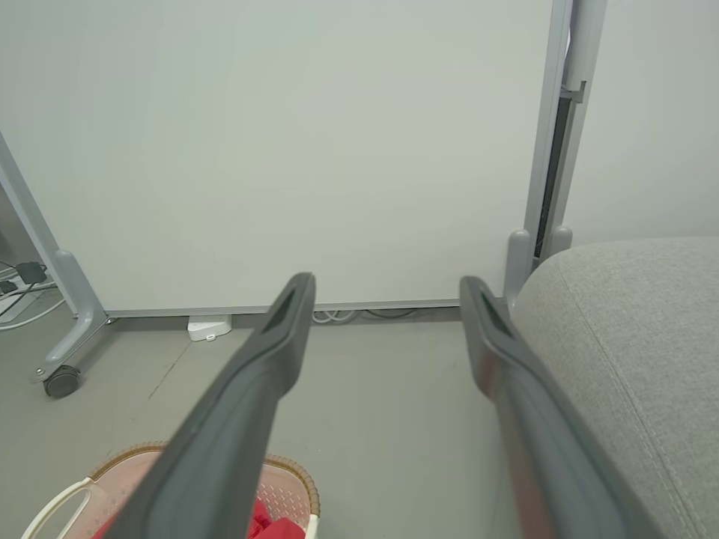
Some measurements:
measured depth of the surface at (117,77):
60.7 centimetres.
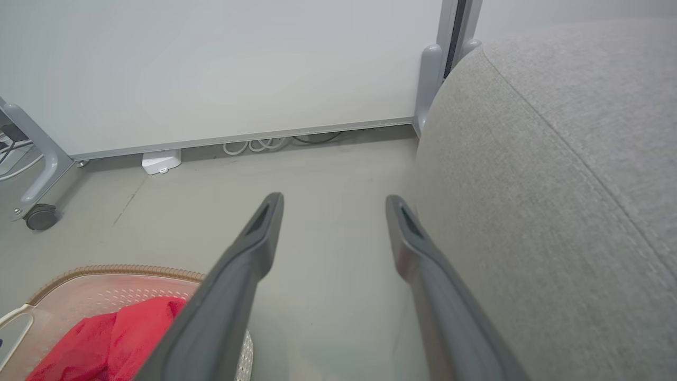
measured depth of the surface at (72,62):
48.8 centimetres.
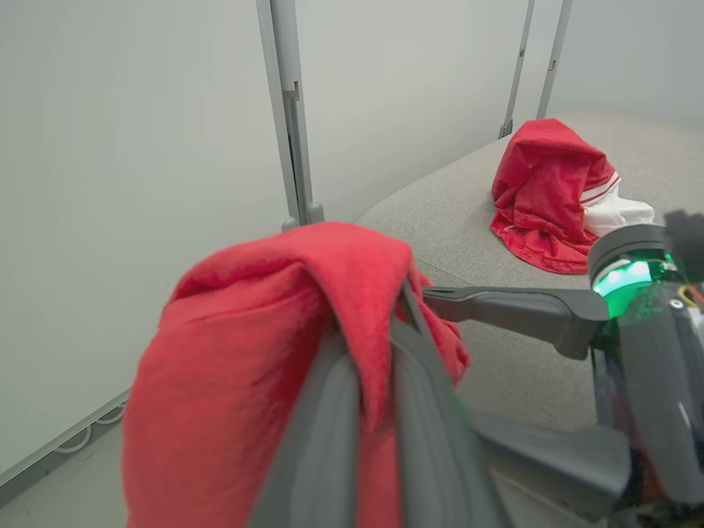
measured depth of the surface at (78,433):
67.1 centimetres.
